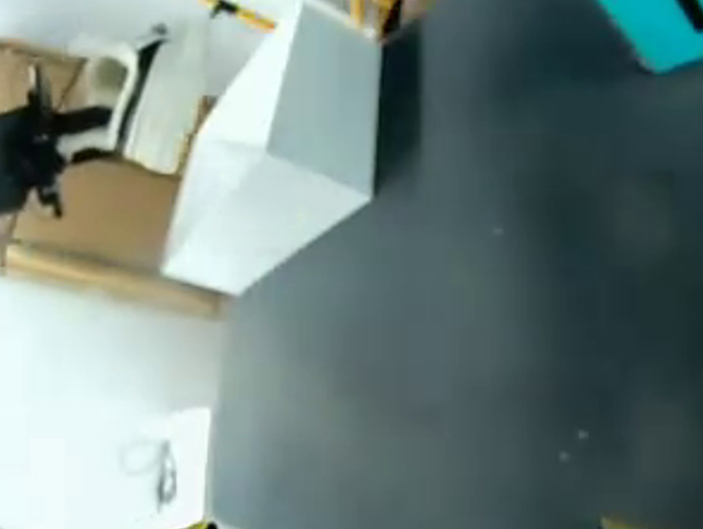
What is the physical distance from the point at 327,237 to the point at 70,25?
170.7 cm

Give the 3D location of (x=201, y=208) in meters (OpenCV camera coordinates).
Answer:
(-0.263, -0.104, 0.861)

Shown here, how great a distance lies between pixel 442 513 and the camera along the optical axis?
1.147 feet

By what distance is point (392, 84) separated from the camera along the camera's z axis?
0.639 meters

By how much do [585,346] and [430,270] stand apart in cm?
18.1

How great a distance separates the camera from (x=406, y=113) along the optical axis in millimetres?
581

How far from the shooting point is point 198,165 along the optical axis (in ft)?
2.908

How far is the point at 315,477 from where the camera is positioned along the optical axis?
507 millimetres

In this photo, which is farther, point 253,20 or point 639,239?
point 253,20

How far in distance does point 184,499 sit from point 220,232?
92.8cm

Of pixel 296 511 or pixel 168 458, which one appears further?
pixel 168 458

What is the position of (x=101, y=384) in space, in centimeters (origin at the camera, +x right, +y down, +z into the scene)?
(-79.1, 33.9, 141.3)

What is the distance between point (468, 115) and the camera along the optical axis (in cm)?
48.4

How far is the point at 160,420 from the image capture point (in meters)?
1.483

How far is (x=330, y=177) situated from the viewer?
55.3 cm

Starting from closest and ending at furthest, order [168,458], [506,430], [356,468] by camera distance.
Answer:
[506,430] → [356,468] → [168,458]

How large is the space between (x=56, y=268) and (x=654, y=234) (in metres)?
1.500

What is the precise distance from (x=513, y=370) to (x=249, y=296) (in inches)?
21.44

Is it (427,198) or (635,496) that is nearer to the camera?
(635,496)

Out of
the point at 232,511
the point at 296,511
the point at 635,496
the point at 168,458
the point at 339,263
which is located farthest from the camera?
the point at 168,458

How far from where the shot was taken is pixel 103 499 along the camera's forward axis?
130.2 centimetres

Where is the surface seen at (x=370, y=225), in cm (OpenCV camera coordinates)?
(2.1, -4.4, 56.4)

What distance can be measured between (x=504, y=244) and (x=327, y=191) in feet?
0.803
